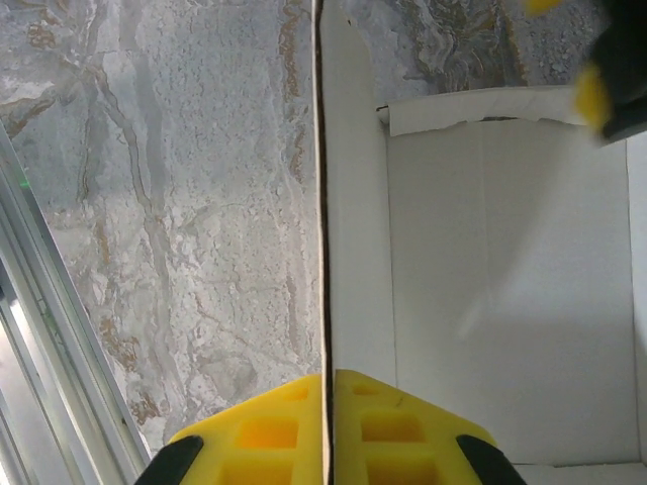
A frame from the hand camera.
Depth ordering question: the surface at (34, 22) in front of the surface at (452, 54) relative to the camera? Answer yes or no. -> no
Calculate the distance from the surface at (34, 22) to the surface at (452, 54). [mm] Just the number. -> 285
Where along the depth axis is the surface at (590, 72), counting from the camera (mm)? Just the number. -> 121
